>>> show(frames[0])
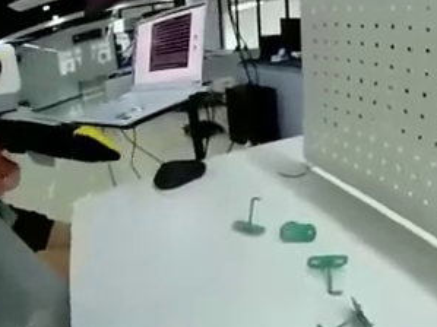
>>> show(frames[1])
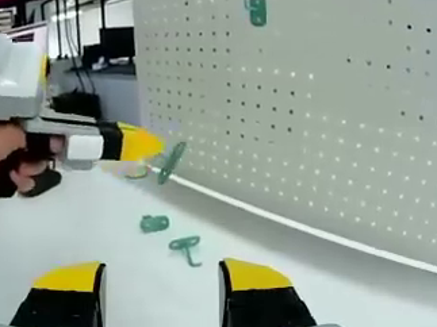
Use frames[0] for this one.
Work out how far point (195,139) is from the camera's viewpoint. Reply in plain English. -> Point (195,139) is at a depth of 1.007 m.
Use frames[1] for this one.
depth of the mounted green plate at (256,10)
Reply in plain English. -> From the lens, the mounted green plate at (256,10) is about 0.353 m away.
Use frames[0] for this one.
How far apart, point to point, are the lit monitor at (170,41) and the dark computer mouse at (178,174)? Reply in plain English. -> The 3D distance between the lit monitor at (170,41) and the dark computer mouse at (178,174) comes to 0.480 m.
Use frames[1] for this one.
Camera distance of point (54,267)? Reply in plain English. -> The distance from the camera to point (54,267) is 0.323 m.
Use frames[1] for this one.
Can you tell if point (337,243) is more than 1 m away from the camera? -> no
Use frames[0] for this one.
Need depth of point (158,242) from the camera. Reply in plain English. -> The picture puts point (158,242) at a depth of 0.403 m.
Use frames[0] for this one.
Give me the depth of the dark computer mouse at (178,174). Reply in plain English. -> From where the picture was taken, the dark computer mouse at (178,174) is about 0.555 m away.
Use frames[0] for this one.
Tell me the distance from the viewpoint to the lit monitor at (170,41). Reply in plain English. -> The lit monitor at (170,41) lies at roughly 0.846 m from the camera.
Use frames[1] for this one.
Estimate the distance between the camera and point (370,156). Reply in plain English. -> Point (370,156) is at a depth of 0.339 m.
